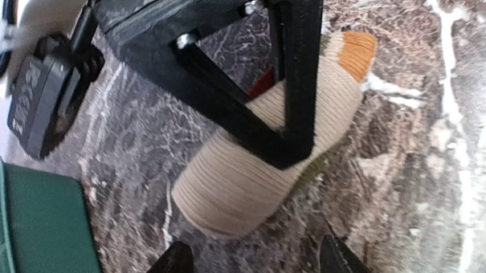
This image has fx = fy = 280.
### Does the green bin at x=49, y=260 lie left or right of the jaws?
left

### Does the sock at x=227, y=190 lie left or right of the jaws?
left

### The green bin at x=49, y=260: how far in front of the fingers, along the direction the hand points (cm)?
2.0

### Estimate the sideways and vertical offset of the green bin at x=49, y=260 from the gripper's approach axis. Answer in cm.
left 14.8, then down 7.2

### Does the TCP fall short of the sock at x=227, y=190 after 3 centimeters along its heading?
No

